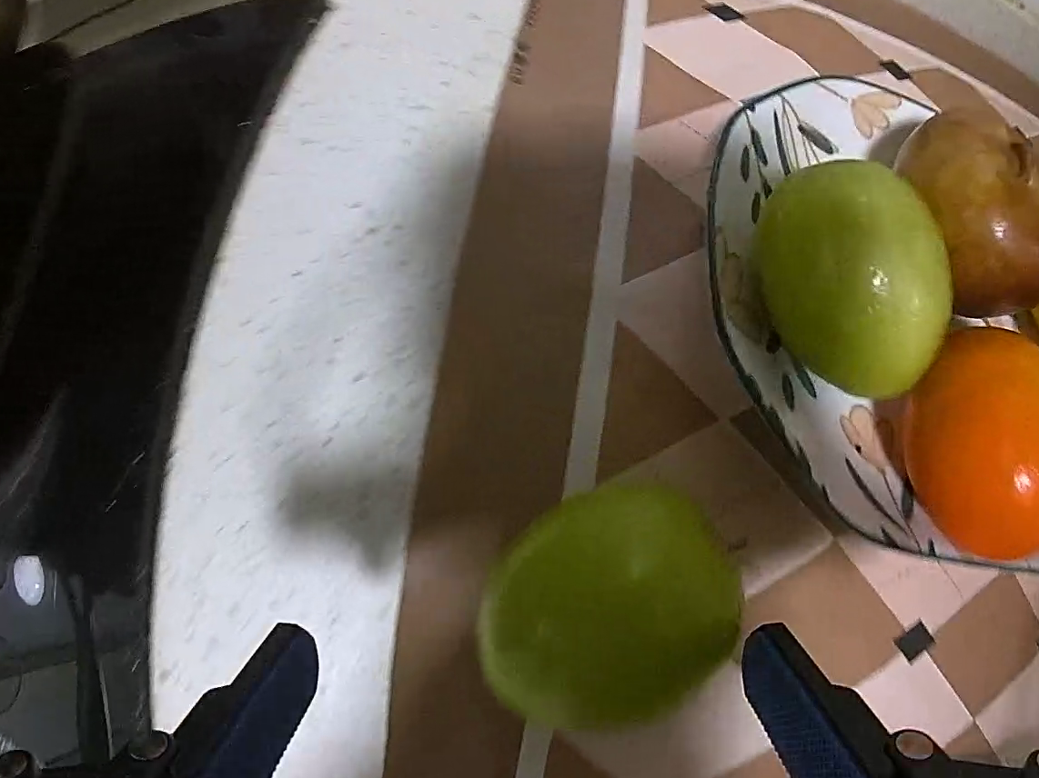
If this photo were cropped to just its right half, would most of the patterned plate at (803, 124) survive the crop?
Yes.
To centre the patterned plate at (803, 124) in the next shot, should the wrist yaw right or left?
Right.
